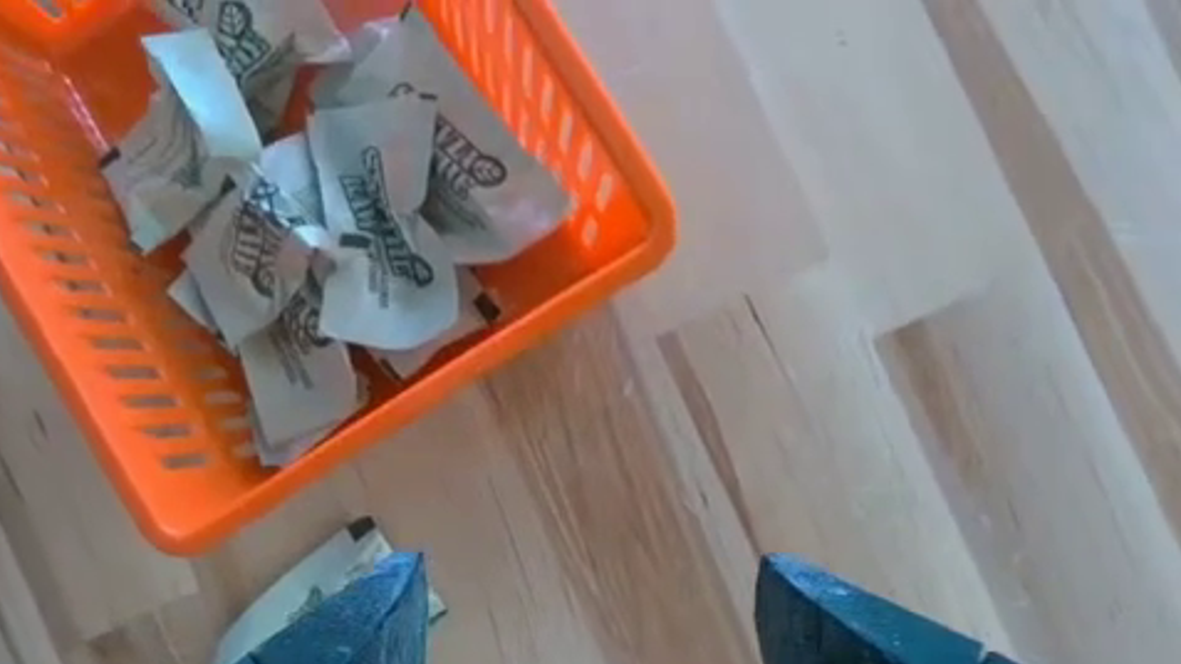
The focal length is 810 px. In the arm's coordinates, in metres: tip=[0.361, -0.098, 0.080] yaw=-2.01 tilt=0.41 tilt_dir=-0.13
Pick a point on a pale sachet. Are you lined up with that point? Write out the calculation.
Pale sachet: at (191, 144)
Where the gripper would land: (615, 532)
Error right in the picture ≈ -0.095 m
Error up in the picture ≈ 0.089 m
Picture right, in the arm's axes = (cos(yaw), sin(yaw)) = (cos(-2.01), sin(-2.01)) = (-0.425, -0.905)
Picture up, in the arm's axes = (-sin(yaw), cos(yaw)) = (0.905, -0.425)
Move = error right × picture right + error up × picture up = -0.095 × (-0.425, -0.905) + 0.089 × (0.905, -0.425) = (0.121, 0.048) m
New position = tip + move = (0.361, -0.098) + (0.121, 0.048) = (0.482, -0.050) m
Length of the move = √(0.121² + 0.048²) = 0.130 m
Lined up (within 0.02 m)? 0.130 ≥ 0.02, so no
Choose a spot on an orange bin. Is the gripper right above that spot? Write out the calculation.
Orange bin: at (13, 73)
Where the gripper would land: (615, 532)
Error right in the picture ≈ -0.139 m
Error up in the picture ≈ 0.107 m
Picture right, in the arm's axes = (cos(yaw), sin(yaw)) = (cos(-2.01), sin(-2.01)) = (-0.425, -0.905)
Picture up, in the arm's axes = (-sin(yaw), cos(yaw)) = (0.905, -0.425)
Move = error right × picture right + error up × picture up = -0.139 × (-0.425, -0.905) + 0.107 × (0.905, -0.425) = (0.156, 0.080) m
New position = tip + move = (0.361, -0.098) + (0.156, 0.080) = (0.517, -0.018) m
Length of the move = √(0.156² + 0.080²) = 0.175 m
Lined up (within 0.02 m)? 0.175 ≥ 0.02, so no
